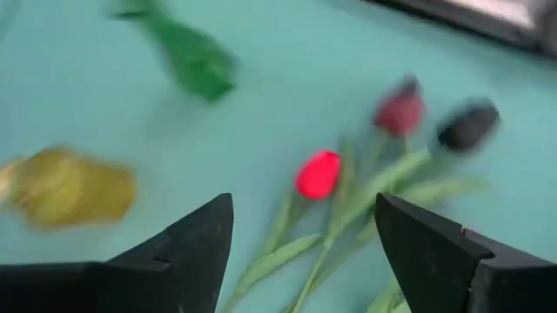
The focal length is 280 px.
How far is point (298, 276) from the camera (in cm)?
25.5
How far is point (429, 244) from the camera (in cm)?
7.3
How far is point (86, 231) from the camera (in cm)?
30.8
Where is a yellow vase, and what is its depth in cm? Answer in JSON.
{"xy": [70, 189], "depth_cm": 23.4}
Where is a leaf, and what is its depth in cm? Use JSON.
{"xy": [291, 250], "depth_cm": 25.8}
